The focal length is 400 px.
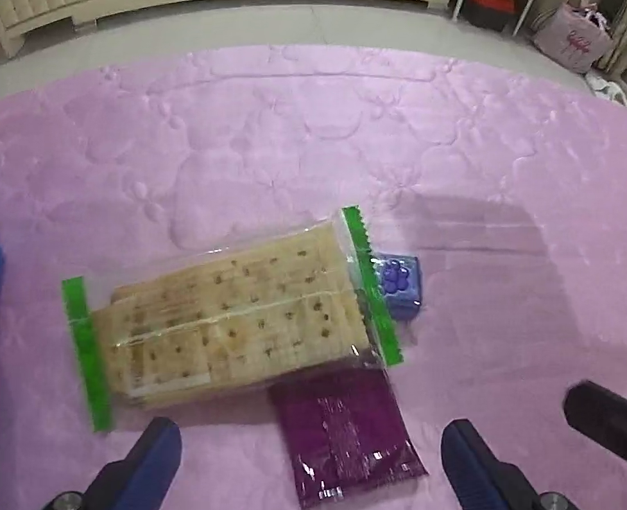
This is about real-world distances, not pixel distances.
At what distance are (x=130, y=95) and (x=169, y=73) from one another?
34mm

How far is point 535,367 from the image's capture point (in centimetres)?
16.7

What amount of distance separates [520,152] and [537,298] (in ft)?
0.38

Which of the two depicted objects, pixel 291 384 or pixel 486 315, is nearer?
pixel 291 384

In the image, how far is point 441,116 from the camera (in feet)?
0.83

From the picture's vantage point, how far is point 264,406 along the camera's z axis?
0.15 metres

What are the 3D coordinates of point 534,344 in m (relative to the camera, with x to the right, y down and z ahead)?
(0.113, 0.042, 0.174)

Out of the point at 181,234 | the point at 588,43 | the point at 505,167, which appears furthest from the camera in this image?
the point at 588,43

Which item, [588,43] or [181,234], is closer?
[181,234]

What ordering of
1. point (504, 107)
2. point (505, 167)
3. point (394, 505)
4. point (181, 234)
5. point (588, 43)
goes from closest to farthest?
point (394, 505) < point (181, 234) < point (505, 167) < point (504, 107) < point (588, 43)

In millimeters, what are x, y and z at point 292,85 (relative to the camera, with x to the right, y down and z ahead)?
(-14, -118, 254)

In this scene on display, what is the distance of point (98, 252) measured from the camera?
0.587 ft

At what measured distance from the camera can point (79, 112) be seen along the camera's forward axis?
23.4 centimetres

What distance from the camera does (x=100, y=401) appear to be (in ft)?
0.42

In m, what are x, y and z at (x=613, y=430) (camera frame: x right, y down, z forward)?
(0.101, 0.053, 0.092)

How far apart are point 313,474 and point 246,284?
0.257 ft

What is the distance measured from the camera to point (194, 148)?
217 millimetres

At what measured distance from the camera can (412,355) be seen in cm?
16.6

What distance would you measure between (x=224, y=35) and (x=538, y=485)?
124.4 cm

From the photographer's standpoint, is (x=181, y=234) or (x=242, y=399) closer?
(x=242, y=399)

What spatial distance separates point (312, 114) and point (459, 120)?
10.3cm

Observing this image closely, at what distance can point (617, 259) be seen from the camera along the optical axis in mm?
211

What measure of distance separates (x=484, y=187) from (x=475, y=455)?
0.589ft
